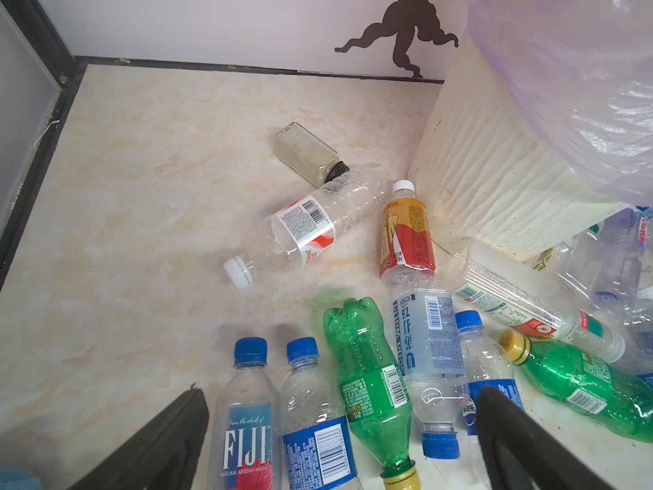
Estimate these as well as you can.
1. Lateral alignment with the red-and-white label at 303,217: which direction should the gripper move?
left
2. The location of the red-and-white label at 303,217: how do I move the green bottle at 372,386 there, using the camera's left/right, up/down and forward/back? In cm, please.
6.6 left; 14.3 up; 6.2 forward
